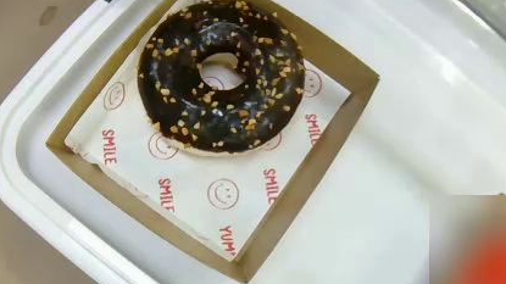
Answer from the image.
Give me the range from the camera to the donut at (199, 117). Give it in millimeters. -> 221 millimetres
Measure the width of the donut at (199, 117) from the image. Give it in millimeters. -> 90 millimetres
